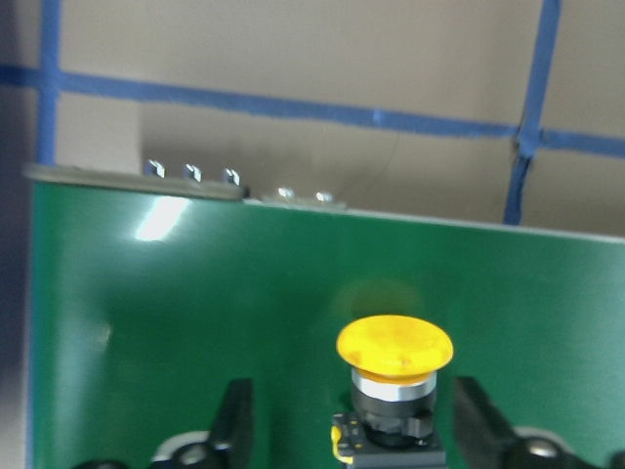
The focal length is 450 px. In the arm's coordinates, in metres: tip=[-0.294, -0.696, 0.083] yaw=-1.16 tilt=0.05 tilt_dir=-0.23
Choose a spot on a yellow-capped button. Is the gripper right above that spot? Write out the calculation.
Yellow-capped button: at (397, 347)
Spot straight below the gripper: (348, 392)
Error right in the image ≈ 0.017 m
Error up in the image ≈ 0.018 m
Image right, in the arm's axes = (cos(yaw), sin(yaw)) = (cos(-1.16), sin(-1.16)) = (0.399, -0.917)
Image up, in the arm's axes = (-sin(yaw), cos(yaw)) = (0.917, 0.399)
Move = error right * image right + error up * image up = 0.017 * (0.399, -0.917) + 0.018 * (0.917, 0.399) = (0.023, -0.008) m
Target = tip + move = (-0.294, -0.696) + (0.023, -0.008) = (-0.271, -0.704) m
Distance to move = sqrt(0.023^2 + (-0.008)^2) = 0.024 m
Lined up (within 0.02 m)? 0.024 >= 0.02, so no
